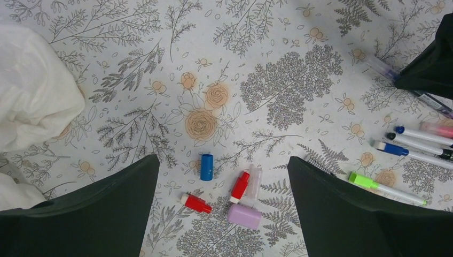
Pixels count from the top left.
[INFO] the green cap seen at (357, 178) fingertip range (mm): 222
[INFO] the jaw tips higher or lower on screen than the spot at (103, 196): higher
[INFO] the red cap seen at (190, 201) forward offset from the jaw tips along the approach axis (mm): 36
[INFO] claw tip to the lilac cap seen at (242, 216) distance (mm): 161
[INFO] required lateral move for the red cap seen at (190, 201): left
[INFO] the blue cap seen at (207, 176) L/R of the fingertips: left
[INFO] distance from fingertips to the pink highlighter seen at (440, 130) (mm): 317
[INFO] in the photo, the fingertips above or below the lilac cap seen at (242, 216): above
